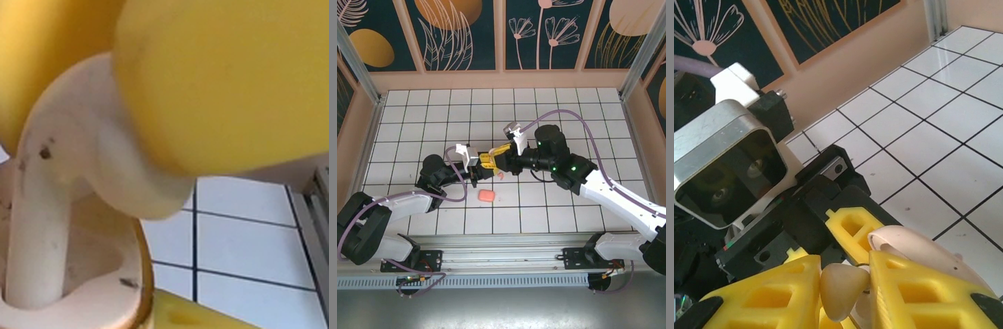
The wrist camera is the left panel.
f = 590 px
Query: Please tell me the depth of pixel (28, 303) as seen from the camera.
Result: 6.7 cm.
Query: Pixel (161, 245) vs the whitish-beige earbud at (56, 195): is the first one nearer the camera? (yes/no)
Result: No.
Query: what is distance of pixel (320, 257) to the camera
Result: 58.5 cm.
